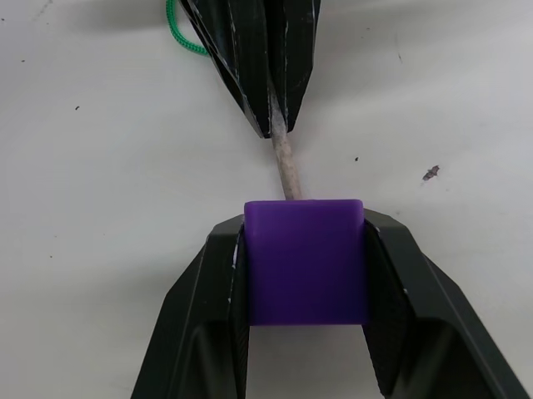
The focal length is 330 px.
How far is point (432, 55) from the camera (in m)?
0.115
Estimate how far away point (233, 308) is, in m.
0.062
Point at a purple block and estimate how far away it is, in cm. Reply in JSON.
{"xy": [306, 262], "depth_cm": 7.6}
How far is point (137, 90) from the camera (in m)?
0.112
